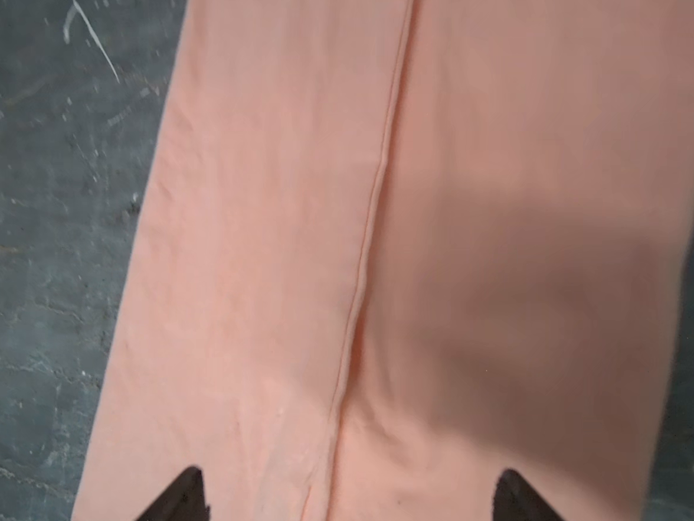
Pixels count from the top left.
### From where this photo was taken, how far away is the peach cloth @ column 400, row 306?
Approximately 16.5cm.

### Which way is the peach cloth from the gripper, left or right?
Right.

